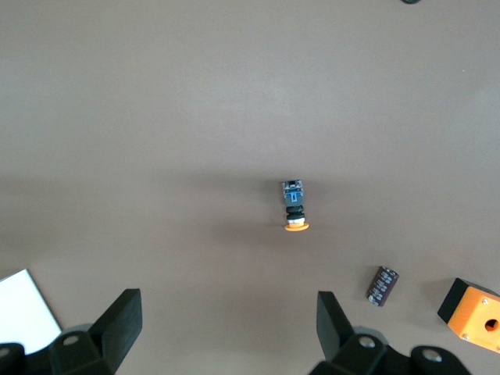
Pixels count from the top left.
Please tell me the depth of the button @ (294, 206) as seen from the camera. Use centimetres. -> The camera is 48.2 cm from the button @ (294, 206).
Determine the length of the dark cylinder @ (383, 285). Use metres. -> I'd say 0.067 m.
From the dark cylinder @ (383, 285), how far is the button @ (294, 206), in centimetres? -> roughly 20.3 cm
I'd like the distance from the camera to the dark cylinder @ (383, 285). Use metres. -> The depth is 0.501 m.
